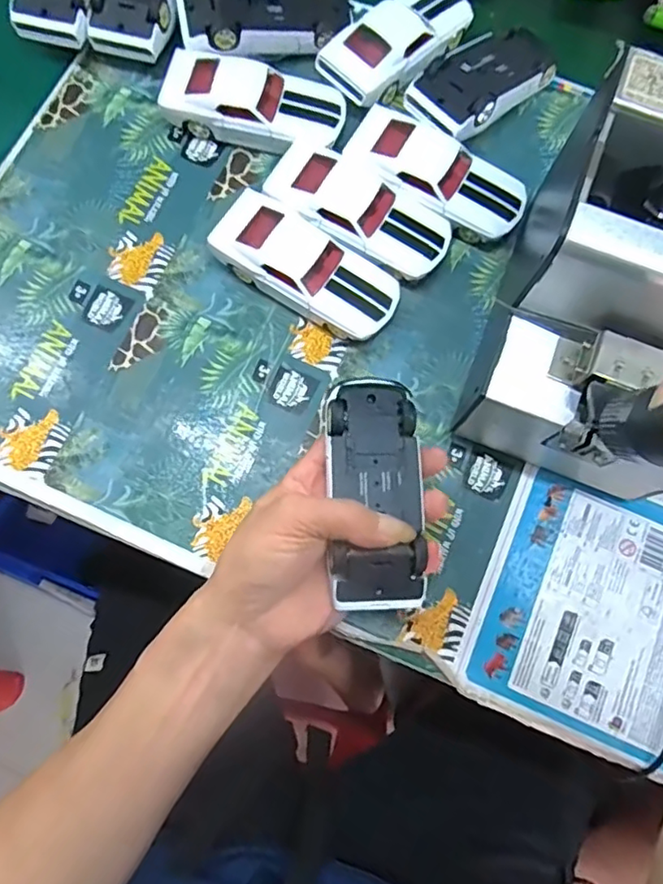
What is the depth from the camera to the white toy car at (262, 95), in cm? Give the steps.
Opposite edges: (165, 74), (340, 133)
True size parallel to the image plane ≈ 13.3 cm
Apparent size = √((340 - 165)² + (133 - 74)²) = 185 px
Focal length ≈ 580 px
Depth = focal length × true size / apparent size = 580 × 13.3 / 185 = 41.7 cm
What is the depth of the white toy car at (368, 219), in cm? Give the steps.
Opposite edges: (282, 155), (443, 259)
True size parallel to the image plane ≈ 13.4 cm
Apparent size = √((443 - 282)² + (259 - 155)²) = 192 px
Depth = focal length × true size / apparent size = 580 × 13.4 / 192 = 40.5 cm
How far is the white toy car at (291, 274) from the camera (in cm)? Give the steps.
Opposite edges: (224, 215), (387, 323)
True size parallel to the image plane ≈ 13.3 cm
Apparent size = √((387 - 224)² + (323 - 215)²) = 196 px
Depth = focal length × true size / apparent size = 580 × 13.3 / 196 = 39.4 cm
